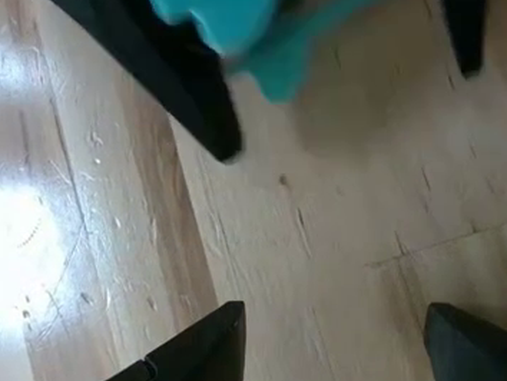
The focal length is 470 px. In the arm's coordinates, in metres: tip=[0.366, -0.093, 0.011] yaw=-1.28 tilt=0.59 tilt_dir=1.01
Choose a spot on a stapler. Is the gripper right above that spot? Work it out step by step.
Stapler: pixel (252, 32)
Going straight down, the gripper lands at: (356, 328)
Offset right in the picture ≈ -0.006 m
Offset up in the picture ≈ 0.059 m
Picture right, in the arm's axes = (cos(yaw), sin(yaw)) = (cos(-1.28), sin(-1.28)) = (0.287, -0.958)
Picture up, in the arm's axes = (-sin(yaw), cos(yaw)) = (0.958, 0.287)
Move = offset right * picture right + offset up * picture up = -0.006 * (0.287, -0.958) + 0.059 * (0.958, 0.287) = (0.055, 0.023) m
New position = tip + move = (0.366, -0.093) + (0.055, 0.023) = (0.421, -0.070) m
Distance to move = sqrt(0.055^2 + 0.023^2) = 0.060 m
Lined up (within 0.02 m)? 0.060 >= 0.02, so no
